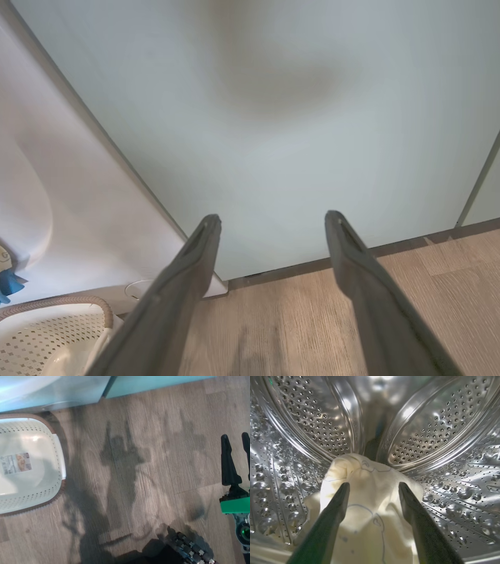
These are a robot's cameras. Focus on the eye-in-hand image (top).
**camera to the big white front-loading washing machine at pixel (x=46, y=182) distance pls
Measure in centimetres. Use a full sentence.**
The depth of the big white front-loading washing machine at pixel (x=46, y=182) is 28.2 cm.

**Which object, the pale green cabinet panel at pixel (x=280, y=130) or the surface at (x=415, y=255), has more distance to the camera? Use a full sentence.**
Between the pale green cabinet panel at pixel (x=280, y=130) and the surface at (x=415, y=255), the one lying at greater depth is the surface at (x=415, y=255).

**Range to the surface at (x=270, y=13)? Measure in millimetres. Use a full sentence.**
In this image, the depth of the surface at (x=270, y=13) is roughly 184 mm.

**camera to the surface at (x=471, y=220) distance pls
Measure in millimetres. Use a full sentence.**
The distance between the lens and the surface at (x=471, y=220) is 388 mm.

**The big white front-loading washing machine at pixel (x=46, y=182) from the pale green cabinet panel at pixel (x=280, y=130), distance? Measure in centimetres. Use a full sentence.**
From the big white front-loading washing machine at pixel (x=46, y=182) to the pale green cabinet panel at pixel (x=280, y=130) it is 25.2 cm.

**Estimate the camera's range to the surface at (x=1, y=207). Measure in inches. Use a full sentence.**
The surface at (x=1, y=207) has a depth from the camera of 13.2 in.

